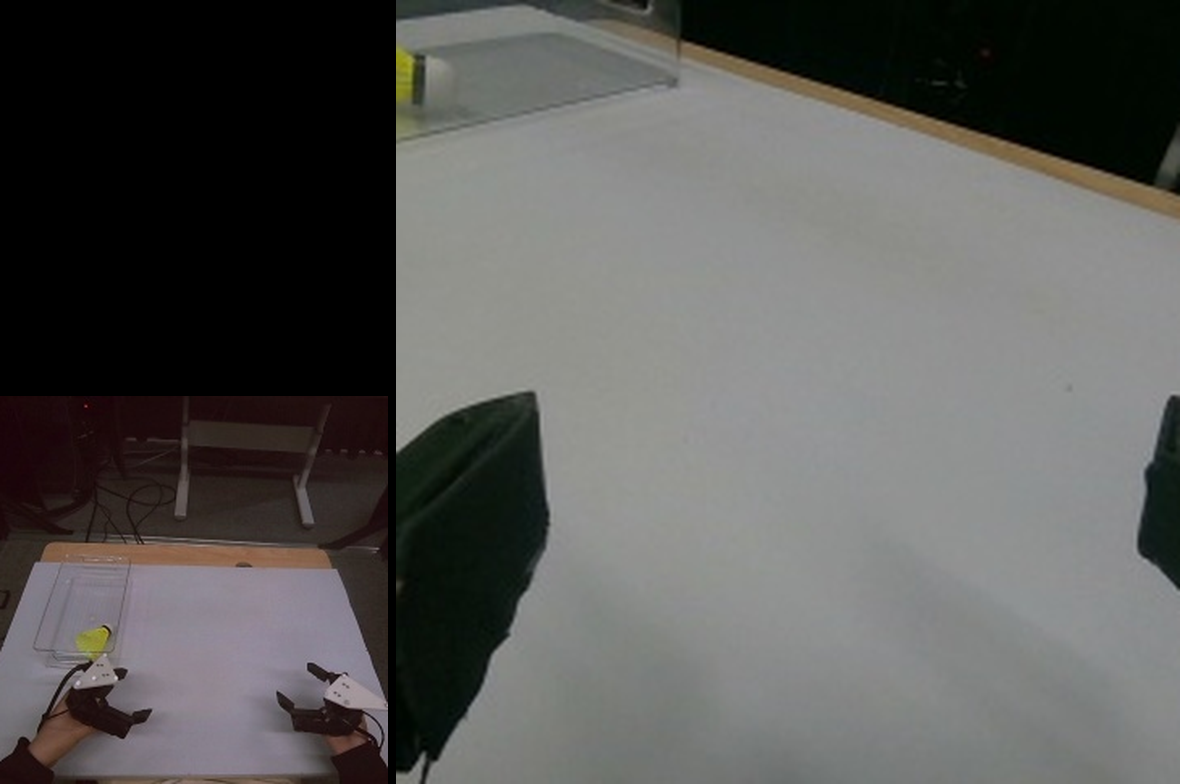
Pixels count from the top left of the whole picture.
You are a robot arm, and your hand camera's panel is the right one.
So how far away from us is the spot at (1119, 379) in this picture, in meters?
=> 0.260
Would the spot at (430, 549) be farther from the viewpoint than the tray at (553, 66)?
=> No
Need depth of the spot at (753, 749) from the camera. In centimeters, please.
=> 14.4
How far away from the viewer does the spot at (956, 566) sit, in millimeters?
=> 186
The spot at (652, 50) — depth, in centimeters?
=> 45.0
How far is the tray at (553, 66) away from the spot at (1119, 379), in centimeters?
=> 34.6
